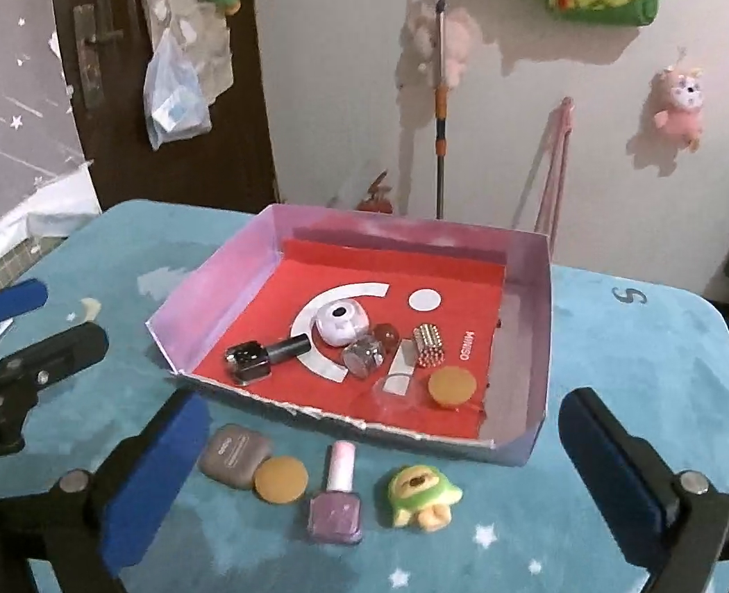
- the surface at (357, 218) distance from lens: 45.5 cm
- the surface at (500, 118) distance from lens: 120.5 cm
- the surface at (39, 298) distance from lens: 20.9 cm
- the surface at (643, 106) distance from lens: 99.0 cm
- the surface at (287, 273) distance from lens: 48.5 cm
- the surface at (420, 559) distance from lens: 23.6 cm
